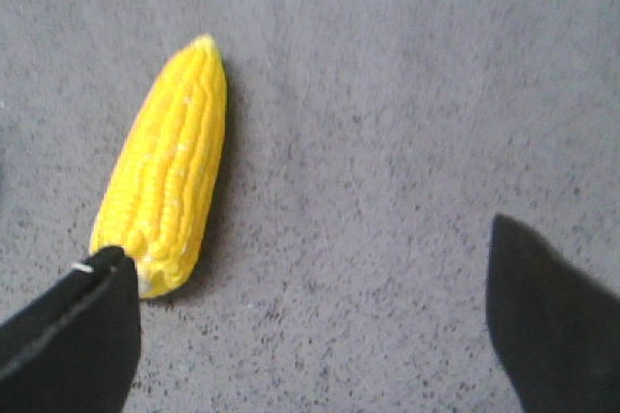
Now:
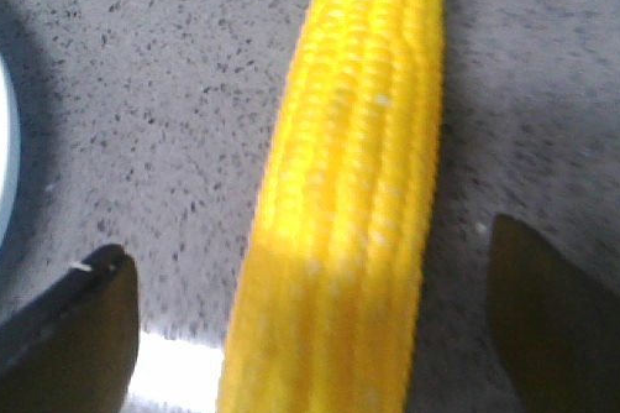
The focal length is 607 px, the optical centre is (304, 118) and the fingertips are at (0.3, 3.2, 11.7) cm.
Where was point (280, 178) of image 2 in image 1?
[133, 134]
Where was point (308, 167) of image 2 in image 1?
[147, 126]
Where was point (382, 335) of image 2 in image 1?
[182, 181]
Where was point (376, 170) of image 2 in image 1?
[182, 123]
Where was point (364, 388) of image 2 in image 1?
[172, 199]
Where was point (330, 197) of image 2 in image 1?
[157, 131]
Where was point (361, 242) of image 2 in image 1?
[172, 147]
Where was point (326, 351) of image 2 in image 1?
[151, 183]
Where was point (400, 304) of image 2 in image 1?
[195, 176]
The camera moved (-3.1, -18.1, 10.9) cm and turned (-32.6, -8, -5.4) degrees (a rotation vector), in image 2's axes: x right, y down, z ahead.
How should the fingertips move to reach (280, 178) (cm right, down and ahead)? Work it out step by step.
Same point in image 1: (133, 134)
Lens distortion: small
Without the rotation = (133, 134) rotated by (32.6, 8, 5.4) degrees = (220, -258)
Disparity in y = -258 - 178 = -436 px
Pixels from centre = -258 - 118 = -376 px
Depth = (focal length · move down - pixels from centre · move ahead) / disparity = (607 · (-18.1) - (-376) · 10.9) / (-436) = (-10986.7 - (-4098.4)) / (-436) = -6888.3 / (-436) = 15.8 cm
Right of the camera = (x - centre x) · depth / focal length = (280 - 304) · 15.8 / 607 = -0.6 cm
Down from the camera = (y - centre y) · depth / focal length = (178 - 118) · 15.8 / 607 = 1.6 cm
From the fingertips = (right, down, depth) - fingertips = (-0.6, 1.6, 15.8) - (0.3, 3.2, 11.7) = (-0.9, -1.6, 4.1) cm
Between the fingers? no
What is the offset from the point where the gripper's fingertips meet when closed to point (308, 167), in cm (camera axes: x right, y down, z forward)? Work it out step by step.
Same point in image 1: (147, 126)
Lens distortion: small
Without the rotation = (147, 126) rotated by (32.6, 8, 5.4) degrees = (235, -268)
Disparity in y = -268 - 167 = -435 px
Pixels from centre = -268 - 118 = -386 px
Depth = (focal length · move down - pixels from centre · move ahead) / disparity = (607 · (-18.1) - (-386) · 10.9) / (-435) = (-10986.7 - (-4207.4)) / (-435) = -6779.3 / (-435) = 15.6 cm
Right of the camera = (x - centre x) · depth / focal length = (308 - 304) · 15.6 / 607 = 0.1 cm
Down from the camera = (y - centre y) · depth / focal length = (167 - 118) · 15.6 / 607 = 1.3 cm
From the fingertips = (right, down, depth) - fingertips = (0.1, 1.3, 15.6) - (0.3, 3.2, 11.7) = (-0.2, -1.9, 3.9) cm
Between the fingers? no
